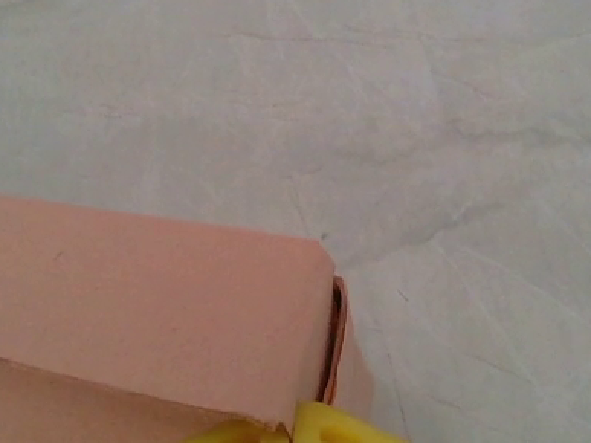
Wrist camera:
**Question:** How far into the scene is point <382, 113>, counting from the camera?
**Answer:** 22.6 cm

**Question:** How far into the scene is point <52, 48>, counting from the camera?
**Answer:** 26.3 cm

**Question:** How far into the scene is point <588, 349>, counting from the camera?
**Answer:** 18.9 cm

